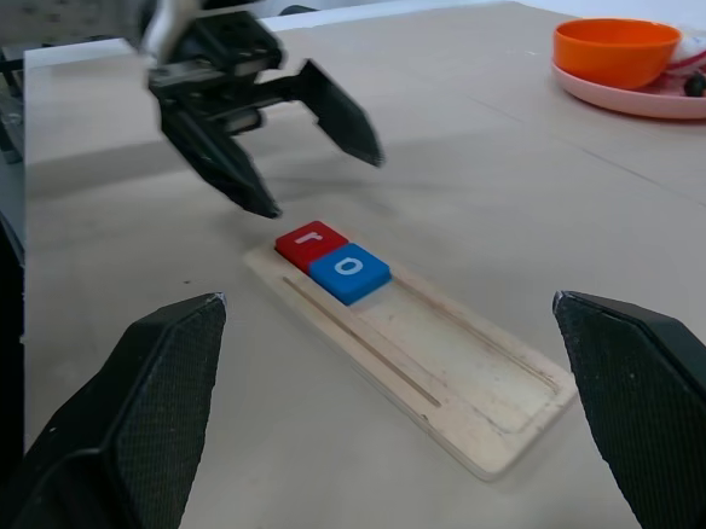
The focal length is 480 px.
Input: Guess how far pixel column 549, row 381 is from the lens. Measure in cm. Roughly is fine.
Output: 19 centimeters
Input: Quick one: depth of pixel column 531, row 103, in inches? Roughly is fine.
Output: 18 inches
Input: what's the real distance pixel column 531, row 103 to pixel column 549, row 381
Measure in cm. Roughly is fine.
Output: 33 centimeters
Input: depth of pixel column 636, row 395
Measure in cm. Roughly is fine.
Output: 7 centimeters
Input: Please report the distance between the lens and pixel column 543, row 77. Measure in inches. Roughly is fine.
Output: 20 inches
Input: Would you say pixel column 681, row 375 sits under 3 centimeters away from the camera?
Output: No
